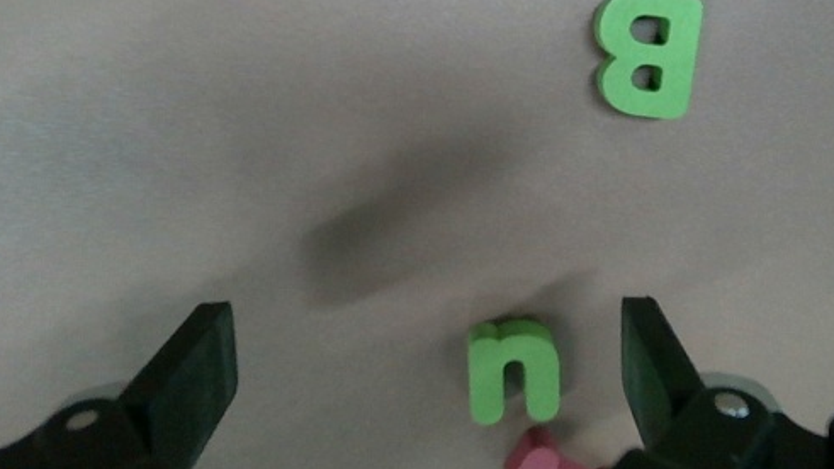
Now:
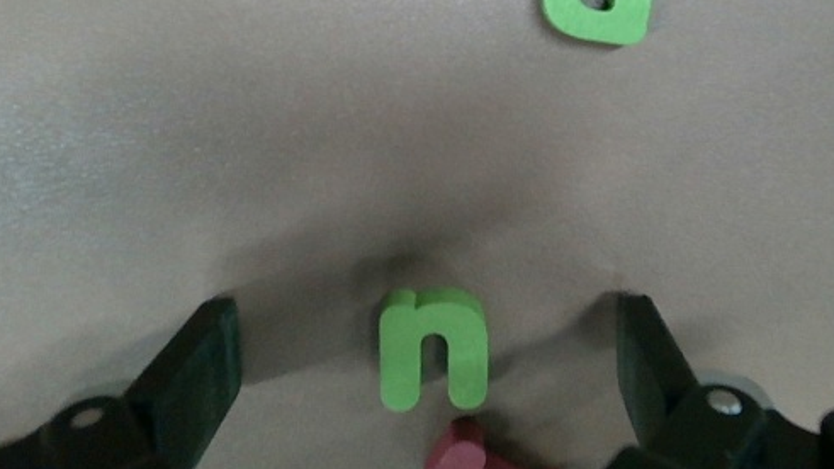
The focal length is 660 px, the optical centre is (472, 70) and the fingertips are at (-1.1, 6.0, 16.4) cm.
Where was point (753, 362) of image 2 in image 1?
[770, 372]
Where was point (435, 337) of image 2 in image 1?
[516, 364]
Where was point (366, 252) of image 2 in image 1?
[451, 292]
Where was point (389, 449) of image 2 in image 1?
[477, 455]
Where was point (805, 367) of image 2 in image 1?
[822, 377]
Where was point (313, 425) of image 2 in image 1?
[413, 437]
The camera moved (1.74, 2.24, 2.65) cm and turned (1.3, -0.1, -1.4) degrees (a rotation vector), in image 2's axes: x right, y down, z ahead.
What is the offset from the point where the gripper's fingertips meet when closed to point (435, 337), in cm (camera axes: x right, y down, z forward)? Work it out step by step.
Same point in image 1: (516, 364)
Lens distortion: small
With the camera's turn undone = (516, 364) rotated by (-1.3, 0.1, 1.4) degrees = (510, 383)
Shift in x = 510 − 435 = 75 px
Pixels from centre = 510 − 472 = 38 px
Depth = (focal length × move right − pixels from centre × move ahead) ÷ shift = (660 × 1.74 − 38 × 2.65) ÷ 75 = (1148.4 − 100.7) ÷ 75 = 1047.7 ÷ 75 = 14.0 cm
Right of the camera = (x − centre x) × depth ÷ focal length = (435 − 472) × 14.0 ÷ 660 = -0.8 cm
Down from the camera = (y − centre y) × depth ÷ focal length = (337 − 70) × 14.0 ÷ 660 = 5.7 cm
Offset = (right, down, depth) − fingertips = (-0.8, 5.7, 14.0) − (-1.1, 6.0, 16.4) = (0.3, -0.3, -2.4) cm
Would closing now pinch that exact spot? yes
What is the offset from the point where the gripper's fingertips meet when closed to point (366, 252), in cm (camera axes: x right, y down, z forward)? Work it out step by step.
Same point in image 1: (451, 292)
Lens distortion: small
With the camera's turn undone = (451, 292) rotated by (-1.3, 0.1, 1.4) degrees = (446, 308)
Shift in x = 446 − 366 = 80 px
Pixels from centre = 446 − 472 = -26 px
Depth = (focal length × move right − pixels from centre × move ahead) ÷ shift = (660 × 1.74 − (-26) × 2.65) ÷ 80 = (1148.4 − (-68.9)) ÷ 80 = 1217.3 ÷ 80 = 15.2 cm
Right of the camera = (x − centre x) × depth ÷ focal length = (366 − 472) × 15.2 ÷ 660 = -2.4 cm
Down from the camera = (y − centre y) × depth ÷ focal length = (252 − 70) × 15.2 ÷ 660 = 4.2 cm
Offset = (right, down, depth) − fingertips = (-2.4, 4.2, 15.2) − (-1.1, 6.0, 16.4) = (-1.3, -1.8, -1.2) cm
Would closing now pinch that exact spot? no
